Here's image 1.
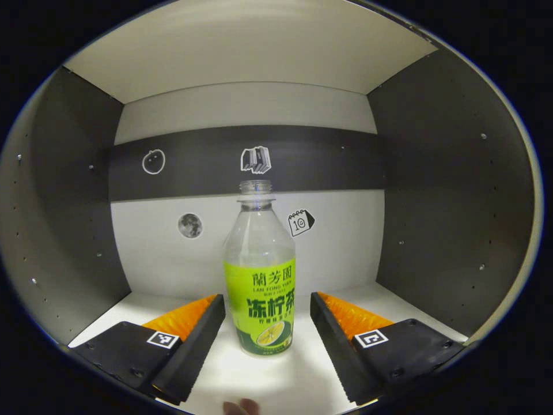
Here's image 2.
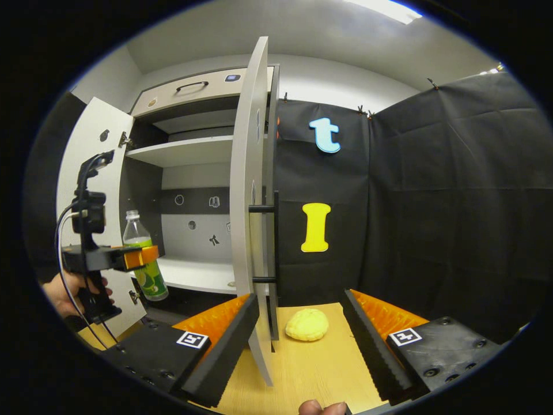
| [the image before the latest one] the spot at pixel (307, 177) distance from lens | 27.6 cm |
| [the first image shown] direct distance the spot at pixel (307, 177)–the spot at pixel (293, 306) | 20.4 cm |
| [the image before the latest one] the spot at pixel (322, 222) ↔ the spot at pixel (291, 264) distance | 16.0 cm |
